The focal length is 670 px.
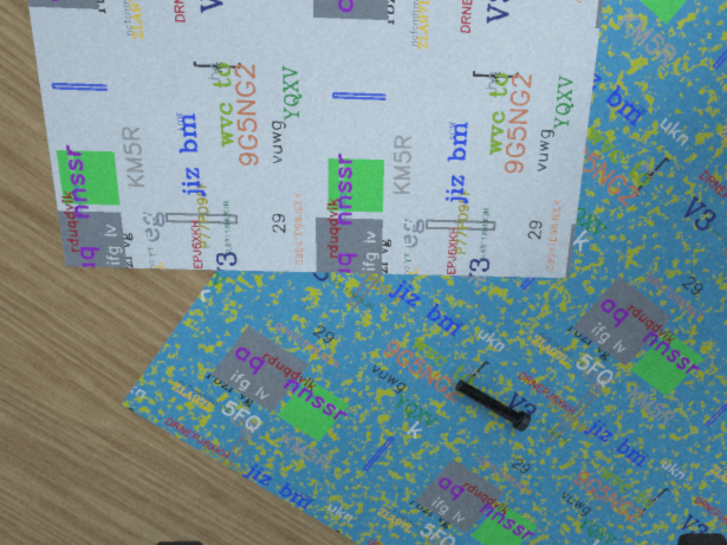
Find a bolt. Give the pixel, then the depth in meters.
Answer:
(494,406), 0.415 meters

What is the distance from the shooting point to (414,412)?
42.8cm

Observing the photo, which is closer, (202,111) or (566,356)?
(202,111)

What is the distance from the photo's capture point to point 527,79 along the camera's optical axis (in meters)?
0.359

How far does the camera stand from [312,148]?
37.5 centimetres

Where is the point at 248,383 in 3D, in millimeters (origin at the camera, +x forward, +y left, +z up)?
(425, 72, -70)

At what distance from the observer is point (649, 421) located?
0.426m

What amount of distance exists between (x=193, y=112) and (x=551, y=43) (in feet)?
0.645

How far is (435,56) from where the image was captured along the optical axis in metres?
0.357

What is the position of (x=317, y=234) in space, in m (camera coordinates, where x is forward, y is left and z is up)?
(0.391, 0.027, 0.022)

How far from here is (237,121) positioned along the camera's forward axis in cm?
37.2

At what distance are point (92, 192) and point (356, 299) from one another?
0.161 m

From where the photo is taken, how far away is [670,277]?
1.289ft

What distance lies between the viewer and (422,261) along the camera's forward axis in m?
0.395

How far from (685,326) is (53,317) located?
38.5cm

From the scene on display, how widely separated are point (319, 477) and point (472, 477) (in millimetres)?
102
